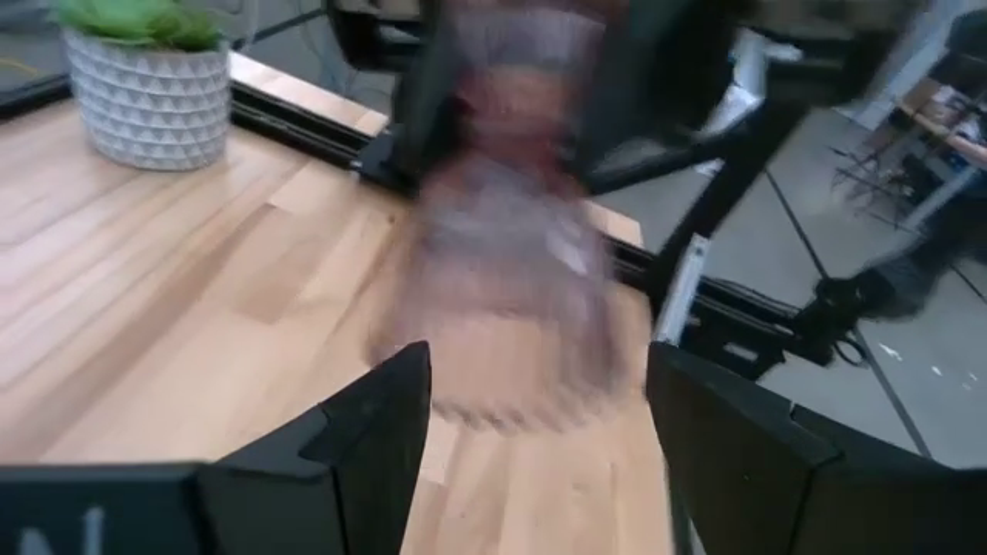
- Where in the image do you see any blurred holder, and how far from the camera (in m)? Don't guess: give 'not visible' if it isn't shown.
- (517, 293), 0.114m
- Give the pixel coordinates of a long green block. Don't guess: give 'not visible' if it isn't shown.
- not visible
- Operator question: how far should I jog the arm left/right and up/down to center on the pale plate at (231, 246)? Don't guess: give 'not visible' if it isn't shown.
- not visible
